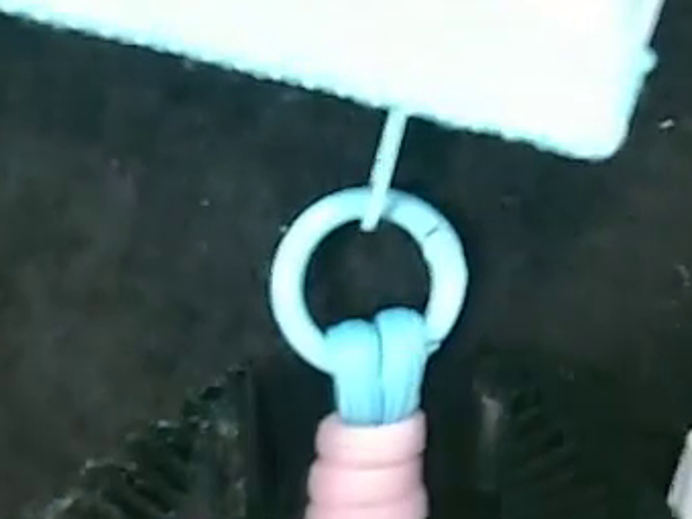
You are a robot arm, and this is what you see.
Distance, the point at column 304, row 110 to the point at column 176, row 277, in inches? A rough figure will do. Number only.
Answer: 1
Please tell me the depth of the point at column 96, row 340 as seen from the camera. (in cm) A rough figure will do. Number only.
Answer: 12
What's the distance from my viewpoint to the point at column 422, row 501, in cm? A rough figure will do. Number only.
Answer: 12
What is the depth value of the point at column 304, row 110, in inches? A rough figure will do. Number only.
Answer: 4
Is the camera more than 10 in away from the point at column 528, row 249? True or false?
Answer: false
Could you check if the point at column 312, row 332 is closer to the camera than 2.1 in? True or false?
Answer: false
